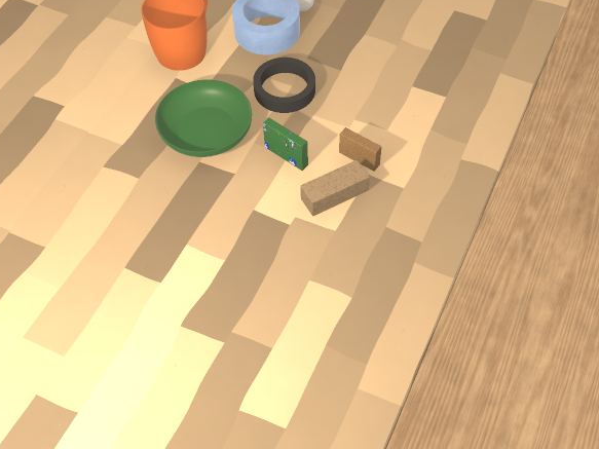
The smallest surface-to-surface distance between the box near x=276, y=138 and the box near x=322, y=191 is 4 cm.
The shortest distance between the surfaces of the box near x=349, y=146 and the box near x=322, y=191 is 2 cm.
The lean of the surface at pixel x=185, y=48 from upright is 4 deg.
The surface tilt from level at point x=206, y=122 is 0 deg.
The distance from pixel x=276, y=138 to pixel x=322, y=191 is 11 cm.
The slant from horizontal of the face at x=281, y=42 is 90 deg.
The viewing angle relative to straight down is 34 deg.
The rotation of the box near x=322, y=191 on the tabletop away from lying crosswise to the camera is 29 deg.
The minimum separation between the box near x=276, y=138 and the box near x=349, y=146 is 5 cm.
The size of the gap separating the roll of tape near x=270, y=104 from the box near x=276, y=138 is 6 cm.
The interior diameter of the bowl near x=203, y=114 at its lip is 14 cm.
